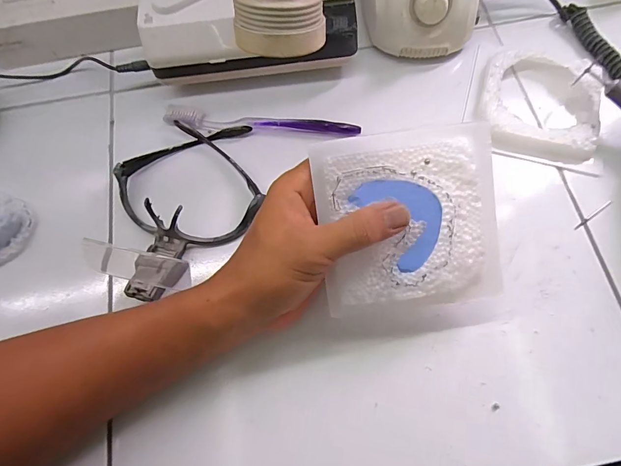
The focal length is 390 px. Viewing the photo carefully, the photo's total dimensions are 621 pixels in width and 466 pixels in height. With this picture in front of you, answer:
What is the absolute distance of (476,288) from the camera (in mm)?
273

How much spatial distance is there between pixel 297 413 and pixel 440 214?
0.18 meters

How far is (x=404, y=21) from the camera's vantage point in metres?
0.36

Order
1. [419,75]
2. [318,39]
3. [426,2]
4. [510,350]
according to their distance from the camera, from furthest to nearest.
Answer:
[419,75]
[426,2]
[510,350]
[318,39]

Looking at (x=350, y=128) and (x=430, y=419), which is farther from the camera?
(x=350, y=128)

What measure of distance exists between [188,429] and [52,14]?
1.332ft

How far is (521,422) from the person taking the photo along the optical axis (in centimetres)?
27.4

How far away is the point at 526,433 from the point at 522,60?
0.33 meters

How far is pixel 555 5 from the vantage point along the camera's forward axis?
1.299 ft

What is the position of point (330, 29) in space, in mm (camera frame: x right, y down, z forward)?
(18, -182, 346)

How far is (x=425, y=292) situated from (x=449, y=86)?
22.6 centimetres

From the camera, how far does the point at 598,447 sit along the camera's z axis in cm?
26.5

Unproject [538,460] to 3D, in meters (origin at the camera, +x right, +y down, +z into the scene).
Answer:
(0.159, 0.158, 0.264)

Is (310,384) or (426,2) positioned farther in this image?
(426,2)

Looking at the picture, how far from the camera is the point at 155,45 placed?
13.91 inches

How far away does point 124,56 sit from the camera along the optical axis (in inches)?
16.97

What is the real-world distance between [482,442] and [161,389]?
9.13 inches

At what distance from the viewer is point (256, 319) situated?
259mm

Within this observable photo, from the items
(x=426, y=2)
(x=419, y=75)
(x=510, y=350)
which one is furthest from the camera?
(x=419, y=75)

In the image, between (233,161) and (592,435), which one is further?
(233,161)

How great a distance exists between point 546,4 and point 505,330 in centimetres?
34.5

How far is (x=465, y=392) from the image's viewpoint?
0.930ft

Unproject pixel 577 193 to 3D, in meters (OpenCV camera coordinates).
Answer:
(0.233, -0.034, 0.329)
